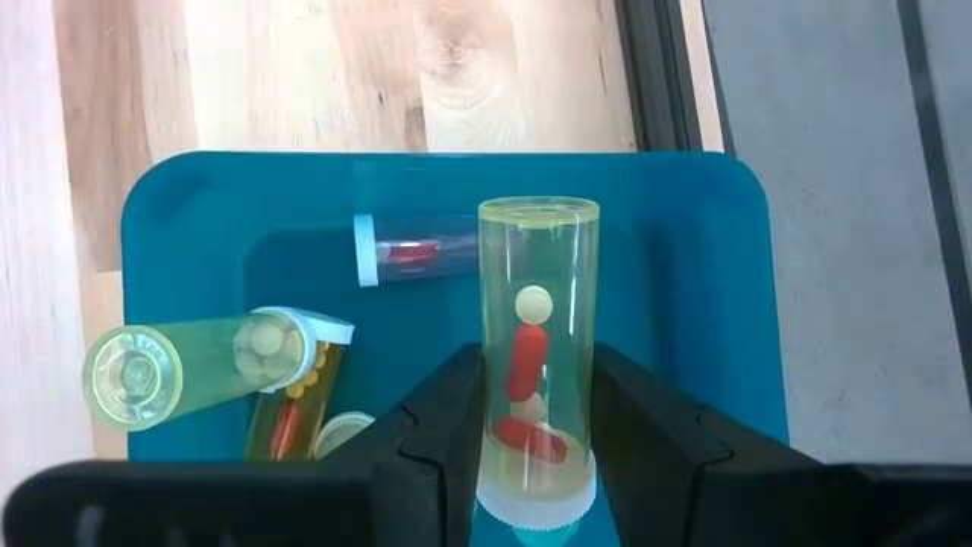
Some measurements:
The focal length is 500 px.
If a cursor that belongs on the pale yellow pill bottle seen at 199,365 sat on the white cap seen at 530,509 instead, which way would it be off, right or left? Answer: right
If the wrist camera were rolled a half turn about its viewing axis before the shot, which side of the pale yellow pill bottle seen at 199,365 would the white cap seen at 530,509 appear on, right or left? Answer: left
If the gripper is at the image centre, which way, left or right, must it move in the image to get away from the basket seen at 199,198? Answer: right
